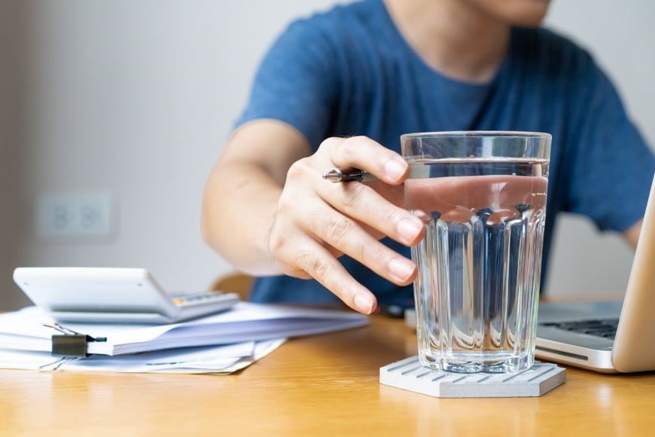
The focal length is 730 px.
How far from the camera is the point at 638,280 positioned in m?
0.50

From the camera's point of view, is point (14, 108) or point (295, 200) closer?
point (295, 200)

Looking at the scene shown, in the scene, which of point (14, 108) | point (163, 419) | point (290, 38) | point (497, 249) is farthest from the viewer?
point (14, 108)

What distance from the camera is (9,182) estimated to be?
1.75 metres

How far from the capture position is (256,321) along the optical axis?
73cm

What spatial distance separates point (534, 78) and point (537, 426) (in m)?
1.13

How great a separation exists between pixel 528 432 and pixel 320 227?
0.24 metres

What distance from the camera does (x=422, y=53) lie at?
1397mm

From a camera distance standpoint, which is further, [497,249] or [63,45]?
[63,45]

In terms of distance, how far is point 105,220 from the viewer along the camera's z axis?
5.84 ft

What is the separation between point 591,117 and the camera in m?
1.47

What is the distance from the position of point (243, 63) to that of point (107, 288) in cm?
124

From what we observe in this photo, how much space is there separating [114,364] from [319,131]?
2.12 ft

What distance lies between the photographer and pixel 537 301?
557 millimetres

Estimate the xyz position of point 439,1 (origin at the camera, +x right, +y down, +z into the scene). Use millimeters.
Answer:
(211, -409, 1377)

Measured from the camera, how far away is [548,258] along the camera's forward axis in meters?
1.51

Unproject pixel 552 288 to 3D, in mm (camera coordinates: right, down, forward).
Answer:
(604, 186, 1953)

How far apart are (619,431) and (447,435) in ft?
0.35

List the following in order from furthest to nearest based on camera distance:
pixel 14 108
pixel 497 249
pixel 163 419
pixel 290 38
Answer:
pixel 14 108 > pixel 290 38 > pixel 497 249 > pixel 163 419

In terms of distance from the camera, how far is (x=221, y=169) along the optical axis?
958 mm

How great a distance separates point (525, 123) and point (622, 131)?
8.0 inches

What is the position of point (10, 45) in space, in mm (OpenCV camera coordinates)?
(-762, -415, 1752)

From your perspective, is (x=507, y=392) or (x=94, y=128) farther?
(x=94, y=128)
